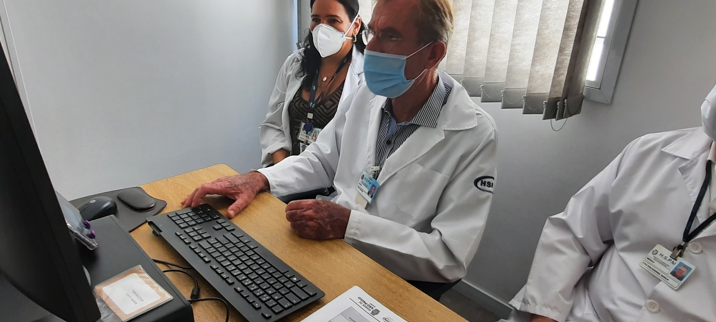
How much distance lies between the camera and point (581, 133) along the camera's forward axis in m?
1.56

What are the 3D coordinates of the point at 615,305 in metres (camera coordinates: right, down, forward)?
(0.69, 0.39, 1.07)

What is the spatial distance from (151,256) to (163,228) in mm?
87

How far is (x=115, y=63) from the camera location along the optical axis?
83.1 inches

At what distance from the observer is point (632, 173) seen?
1156mm

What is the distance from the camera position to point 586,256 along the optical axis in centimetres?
122

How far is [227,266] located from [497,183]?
1.35 metres

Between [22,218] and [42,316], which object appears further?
[42,316]

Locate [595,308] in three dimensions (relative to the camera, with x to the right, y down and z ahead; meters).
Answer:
(0.67, 0.41, 1.14)

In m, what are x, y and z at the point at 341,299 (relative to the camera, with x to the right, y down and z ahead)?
(-0.03, 0.29, 0.88)

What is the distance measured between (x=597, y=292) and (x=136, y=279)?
1.14 metres

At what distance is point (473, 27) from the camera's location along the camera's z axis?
5.57 ft

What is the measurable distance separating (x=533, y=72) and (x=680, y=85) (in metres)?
0.46

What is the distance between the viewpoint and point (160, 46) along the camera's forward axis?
2228mm

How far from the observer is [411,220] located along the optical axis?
4.19 ft

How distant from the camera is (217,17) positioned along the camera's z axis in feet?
7.79

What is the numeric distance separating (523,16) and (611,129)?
0.53 metres

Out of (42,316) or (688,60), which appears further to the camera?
(688,60)

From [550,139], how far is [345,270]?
3.63 feet

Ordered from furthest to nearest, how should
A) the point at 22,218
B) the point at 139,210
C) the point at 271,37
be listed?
the point at 271,37 → the point at 139,210 → the point at 22,218

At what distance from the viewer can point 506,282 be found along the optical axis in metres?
1.94

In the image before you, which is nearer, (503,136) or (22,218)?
(22,218)

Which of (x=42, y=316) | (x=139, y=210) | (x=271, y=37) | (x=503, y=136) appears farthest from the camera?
(x=271, y=37)
